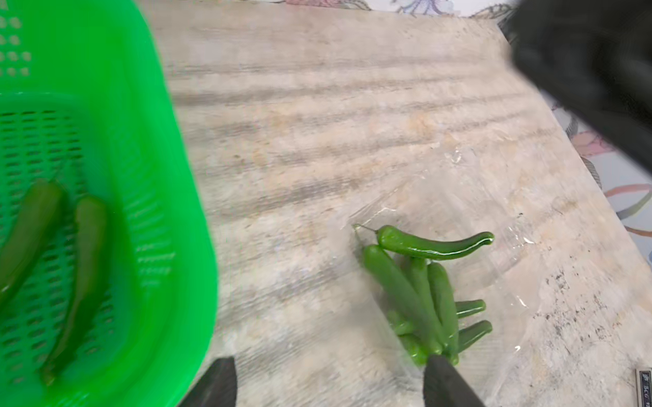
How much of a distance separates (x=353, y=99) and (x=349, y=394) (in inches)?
11.06

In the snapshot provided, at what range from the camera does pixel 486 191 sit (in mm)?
440

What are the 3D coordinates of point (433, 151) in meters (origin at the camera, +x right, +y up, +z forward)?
(0.133, 0.061, 0.426)

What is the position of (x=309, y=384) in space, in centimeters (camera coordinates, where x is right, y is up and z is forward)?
(-1.2, -12.6, 27.0)

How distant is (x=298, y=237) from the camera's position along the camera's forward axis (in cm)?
30.9

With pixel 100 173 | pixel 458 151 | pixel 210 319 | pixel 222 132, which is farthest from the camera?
pixel 458 151

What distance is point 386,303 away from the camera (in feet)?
1.06

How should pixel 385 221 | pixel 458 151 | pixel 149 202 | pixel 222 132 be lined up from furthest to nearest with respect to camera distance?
pixel 458 151 > pixel 385 221 > pixel 222 132 > pixel 149 202

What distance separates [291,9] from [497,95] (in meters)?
0.34

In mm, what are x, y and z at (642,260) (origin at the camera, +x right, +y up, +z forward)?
(486, -80, 529)

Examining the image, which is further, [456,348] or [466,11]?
[466,11]

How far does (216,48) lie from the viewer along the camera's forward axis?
1.134ft

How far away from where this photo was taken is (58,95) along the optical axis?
0.853ft

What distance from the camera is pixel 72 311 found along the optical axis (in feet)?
0.70

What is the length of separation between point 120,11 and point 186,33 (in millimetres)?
138

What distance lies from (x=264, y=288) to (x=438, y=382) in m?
0.21

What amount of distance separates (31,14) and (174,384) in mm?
228

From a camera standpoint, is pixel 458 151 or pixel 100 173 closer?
pixel 100 173

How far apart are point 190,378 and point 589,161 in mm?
735

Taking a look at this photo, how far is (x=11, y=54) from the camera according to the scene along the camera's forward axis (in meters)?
0.23

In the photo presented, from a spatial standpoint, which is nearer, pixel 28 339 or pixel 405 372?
pixel 28 339

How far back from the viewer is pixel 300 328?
0.28 m

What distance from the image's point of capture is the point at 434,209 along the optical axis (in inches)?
15.31
